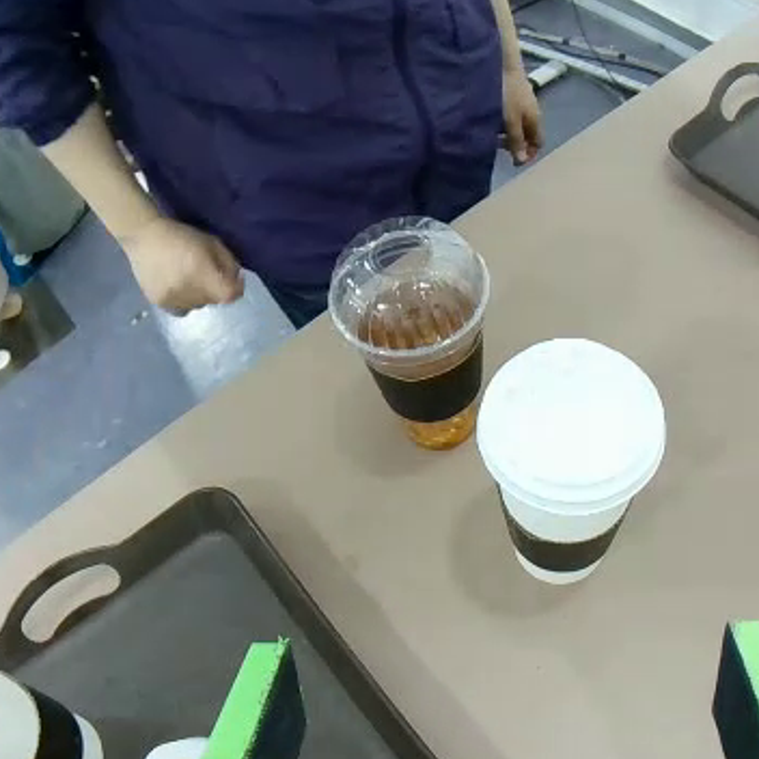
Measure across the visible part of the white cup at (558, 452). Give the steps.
Actual span ≈ 8.4 cm
Opposite edges: (481, 405), (633, 499)
Span in pixels = sqrt((633 - 481)^2 + (499 - 405)^2) = 179 px
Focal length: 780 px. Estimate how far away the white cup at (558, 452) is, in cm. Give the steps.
Depth = focal length * actual span / span in pixels = 780 * 8.4 / 179 = 36.6 cm
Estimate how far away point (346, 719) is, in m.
0.46
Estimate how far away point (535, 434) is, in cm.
35.2
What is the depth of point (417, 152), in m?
0.65
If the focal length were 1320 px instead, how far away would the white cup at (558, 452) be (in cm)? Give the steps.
Depth = focal length * actual span / span in pixels = 1320 * 8.4 / 179 = 61.9 cm
